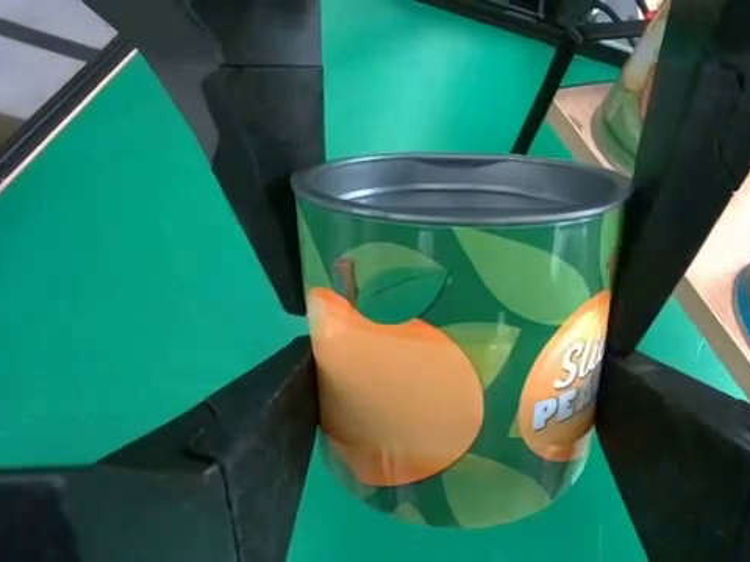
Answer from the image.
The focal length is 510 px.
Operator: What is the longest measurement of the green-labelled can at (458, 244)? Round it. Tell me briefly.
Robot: Probably 8 cm.
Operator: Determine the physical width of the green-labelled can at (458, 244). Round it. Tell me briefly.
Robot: 5 cm wide.
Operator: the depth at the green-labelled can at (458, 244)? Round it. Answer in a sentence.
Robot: I'd estimate 7 cm.
